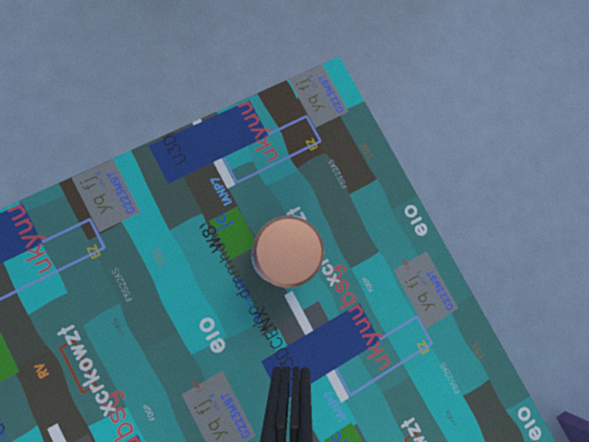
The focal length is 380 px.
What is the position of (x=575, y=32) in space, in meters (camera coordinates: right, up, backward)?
(1.279, 0.856, -1.712)

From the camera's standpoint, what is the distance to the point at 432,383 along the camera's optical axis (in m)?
0.495

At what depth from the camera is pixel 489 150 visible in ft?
5.181

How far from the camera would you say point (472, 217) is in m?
1.531

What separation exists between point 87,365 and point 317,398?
0.918 ft

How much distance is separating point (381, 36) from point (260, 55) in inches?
20.46

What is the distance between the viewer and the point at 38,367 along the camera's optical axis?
1.439 ft

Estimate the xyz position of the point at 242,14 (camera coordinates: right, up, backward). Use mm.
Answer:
(-209, 832, -1515)

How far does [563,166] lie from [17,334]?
1926 mm

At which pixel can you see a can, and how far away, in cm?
(287, 251), 38.3 cm

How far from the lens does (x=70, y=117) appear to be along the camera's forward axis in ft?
4.519

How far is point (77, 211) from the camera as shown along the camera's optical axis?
1.530ft

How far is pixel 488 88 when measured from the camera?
1.616m

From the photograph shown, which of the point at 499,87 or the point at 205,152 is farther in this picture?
the point at 499,87

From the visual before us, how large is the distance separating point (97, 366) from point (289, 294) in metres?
0.244

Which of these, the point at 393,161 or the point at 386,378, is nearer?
the point at 386,378

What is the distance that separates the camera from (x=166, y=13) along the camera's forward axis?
1.475m

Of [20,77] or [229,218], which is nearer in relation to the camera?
[229,218]
